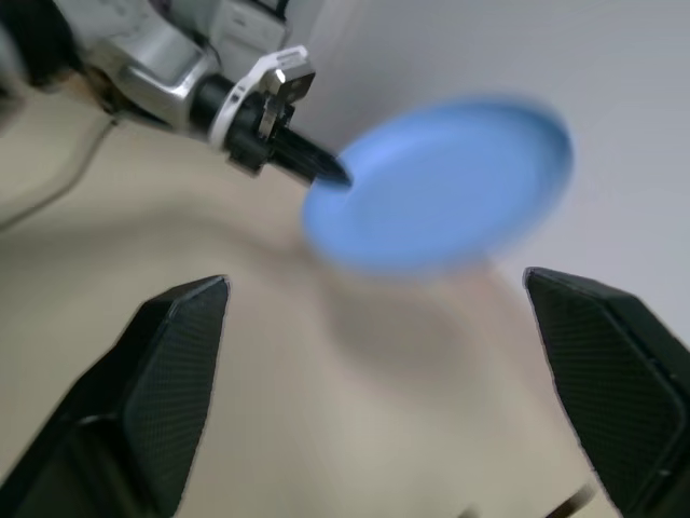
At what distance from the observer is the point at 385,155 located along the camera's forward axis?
40.4cm

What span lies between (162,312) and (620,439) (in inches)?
3.05

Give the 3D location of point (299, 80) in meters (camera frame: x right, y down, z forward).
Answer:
(-0.033, -0.142, 0.341)

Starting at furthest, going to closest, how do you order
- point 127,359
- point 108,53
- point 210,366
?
1. point 108,53
2. point 210,366
3. point 127,359

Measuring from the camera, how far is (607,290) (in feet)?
0.254

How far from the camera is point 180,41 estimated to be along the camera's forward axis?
1.004ft

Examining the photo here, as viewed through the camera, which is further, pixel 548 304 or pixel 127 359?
pixel 548 304

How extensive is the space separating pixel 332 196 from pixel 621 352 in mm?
333

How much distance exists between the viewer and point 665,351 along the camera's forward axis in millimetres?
63

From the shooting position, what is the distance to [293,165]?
356 mm

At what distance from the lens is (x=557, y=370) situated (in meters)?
0.087

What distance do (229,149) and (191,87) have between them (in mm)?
52

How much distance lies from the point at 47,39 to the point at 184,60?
0.083 m

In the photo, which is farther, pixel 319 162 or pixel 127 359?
pixel 319 162

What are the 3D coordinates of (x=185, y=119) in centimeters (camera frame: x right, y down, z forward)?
(-11.7, -10.5, 32.2)

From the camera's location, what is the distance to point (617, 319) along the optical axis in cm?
7.0

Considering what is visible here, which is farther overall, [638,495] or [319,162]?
[319,162]

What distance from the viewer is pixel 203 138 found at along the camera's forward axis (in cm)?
33.8

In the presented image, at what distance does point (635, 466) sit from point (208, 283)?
0.081 m

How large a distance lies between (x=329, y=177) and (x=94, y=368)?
0.317 m

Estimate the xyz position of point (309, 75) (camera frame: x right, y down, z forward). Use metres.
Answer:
(-0.025, -0.150, 0.348)

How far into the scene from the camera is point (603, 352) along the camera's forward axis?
72 millimetres

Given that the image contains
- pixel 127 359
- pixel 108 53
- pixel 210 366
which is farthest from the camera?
pixel 108 53
